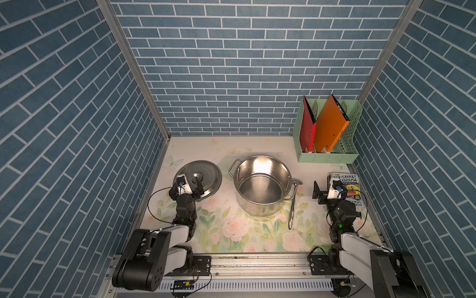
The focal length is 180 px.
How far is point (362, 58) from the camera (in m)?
0.89
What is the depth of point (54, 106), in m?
0.53
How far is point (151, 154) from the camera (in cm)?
107.8
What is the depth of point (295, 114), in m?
1.13
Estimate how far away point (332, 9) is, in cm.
73.3
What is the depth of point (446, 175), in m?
0.61
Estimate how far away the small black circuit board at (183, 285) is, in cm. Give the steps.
Opposite edges: (173, 285), (193, 285)
True span ~ 8.0 cm
Apparent span = 193 - 173 = 20 px
Depth = focal length * true span / apparent span = 180 * 8.0 / 20 = 72.0 cm
